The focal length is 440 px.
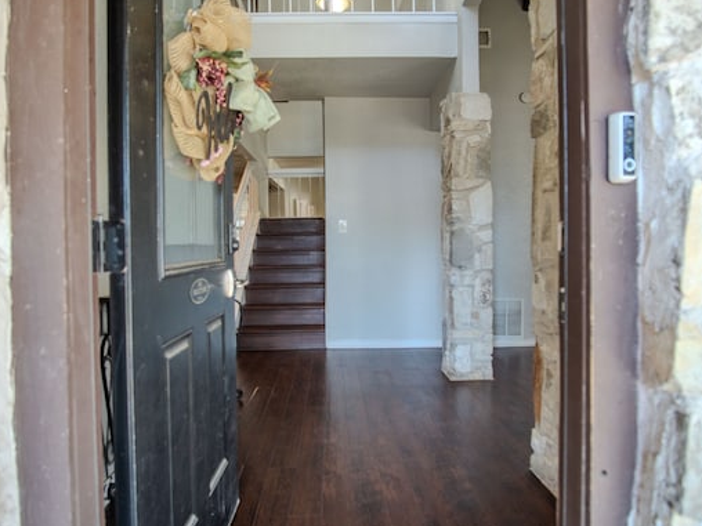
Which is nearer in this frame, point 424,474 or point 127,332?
point 127,332

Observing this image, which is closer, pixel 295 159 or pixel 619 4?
pixel 619 4

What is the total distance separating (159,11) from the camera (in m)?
1.10

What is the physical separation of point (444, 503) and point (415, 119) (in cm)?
359

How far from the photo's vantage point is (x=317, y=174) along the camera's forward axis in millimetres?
5992

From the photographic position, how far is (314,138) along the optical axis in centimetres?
533

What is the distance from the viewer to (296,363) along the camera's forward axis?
3.86 m

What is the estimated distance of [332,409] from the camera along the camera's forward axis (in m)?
2.77

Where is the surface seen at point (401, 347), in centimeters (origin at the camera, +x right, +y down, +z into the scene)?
(51, 84, 442)

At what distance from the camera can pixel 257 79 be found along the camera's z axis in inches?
57.4

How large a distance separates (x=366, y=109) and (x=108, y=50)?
3.70 metres

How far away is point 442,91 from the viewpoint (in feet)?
12.3

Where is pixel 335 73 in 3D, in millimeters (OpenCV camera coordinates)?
(-135, -1597, 3652)

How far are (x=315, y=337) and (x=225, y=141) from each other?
3245 mm

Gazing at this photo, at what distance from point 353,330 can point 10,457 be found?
3774 mm

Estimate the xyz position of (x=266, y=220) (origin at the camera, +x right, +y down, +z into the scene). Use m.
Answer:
(-1.10, -0.56, 5.61)

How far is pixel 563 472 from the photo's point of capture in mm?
875

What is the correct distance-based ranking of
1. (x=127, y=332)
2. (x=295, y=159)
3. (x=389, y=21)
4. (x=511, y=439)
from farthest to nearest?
(x=295, y=159) → (x=389, y=21) → (x=511, y=439) → (x=127, y=332)

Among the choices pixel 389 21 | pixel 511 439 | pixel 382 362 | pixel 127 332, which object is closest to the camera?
pixel 127 332

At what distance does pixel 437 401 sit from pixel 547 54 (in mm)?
2125

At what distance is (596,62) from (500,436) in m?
2.07

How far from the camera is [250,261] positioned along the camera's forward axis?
5.07m
